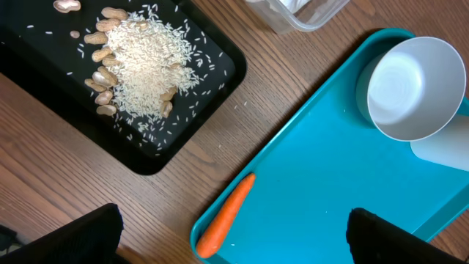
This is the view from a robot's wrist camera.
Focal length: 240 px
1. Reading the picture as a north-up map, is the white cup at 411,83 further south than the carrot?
no
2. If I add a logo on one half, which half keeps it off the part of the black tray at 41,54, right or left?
right
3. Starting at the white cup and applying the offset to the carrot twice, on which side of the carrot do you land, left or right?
left
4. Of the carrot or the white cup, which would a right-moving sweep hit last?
the white cup
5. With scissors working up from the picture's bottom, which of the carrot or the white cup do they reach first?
the carrot
